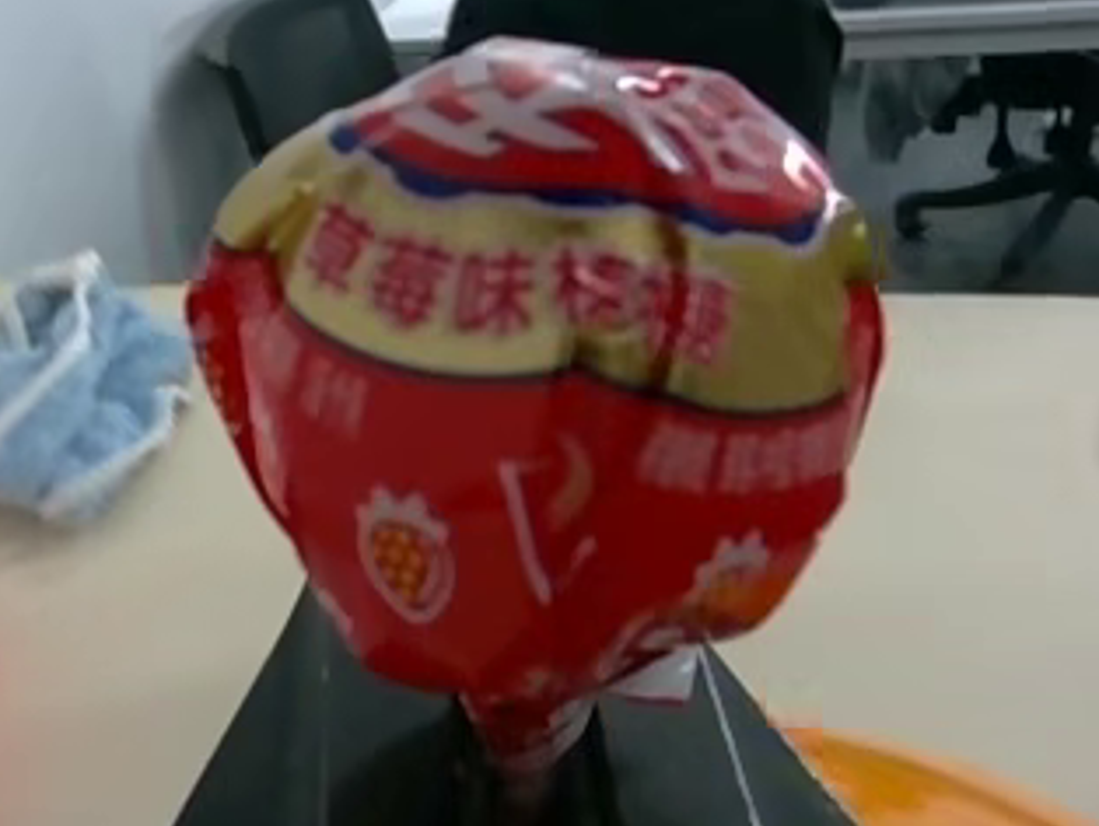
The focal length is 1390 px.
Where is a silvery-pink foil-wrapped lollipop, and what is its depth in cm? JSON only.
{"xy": [533, 316], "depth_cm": 5.8}
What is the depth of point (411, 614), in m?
0.062
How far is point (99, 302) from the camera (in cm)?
83.7
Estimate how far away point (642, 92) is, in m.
0.064
